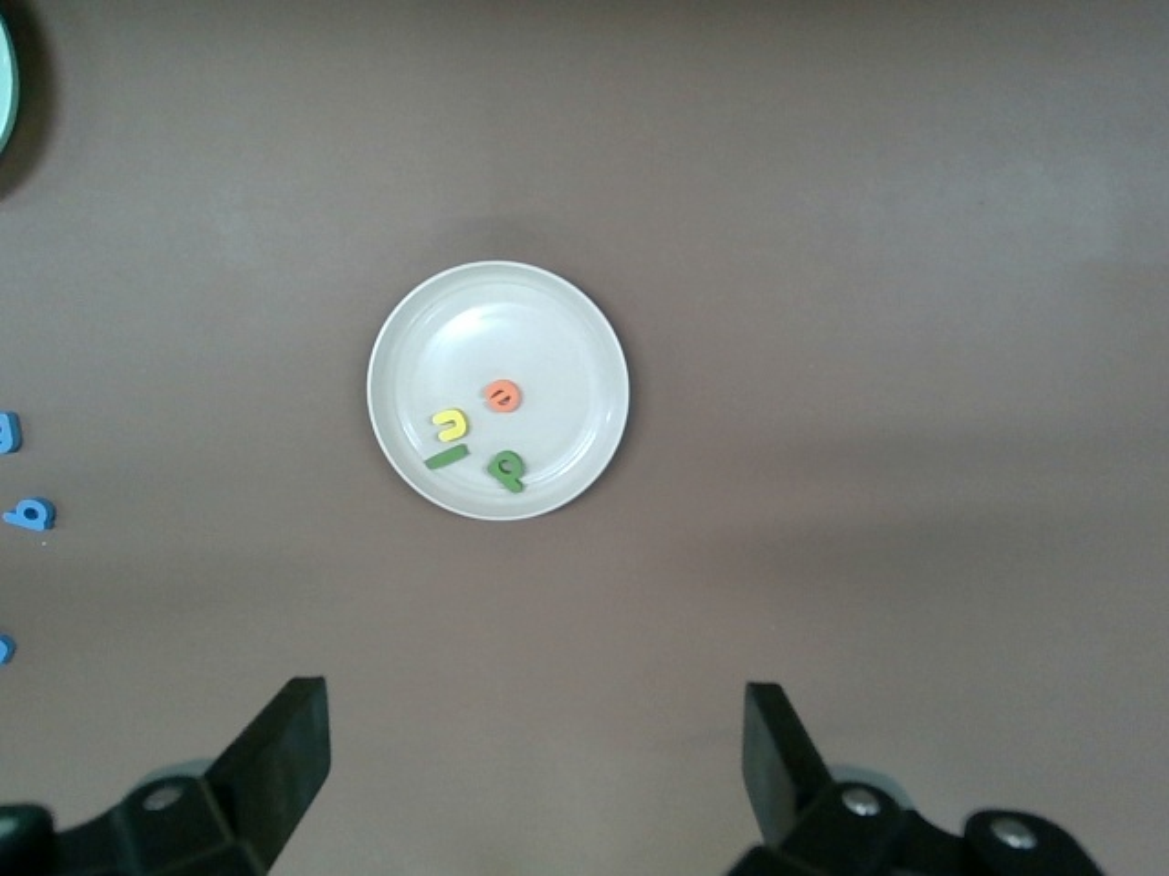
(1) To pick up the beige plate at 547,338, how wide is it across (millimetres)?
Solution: About 200 millimetres across.
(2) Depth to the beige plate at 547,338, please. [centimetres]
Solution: 54.8 centimetres, roughly.
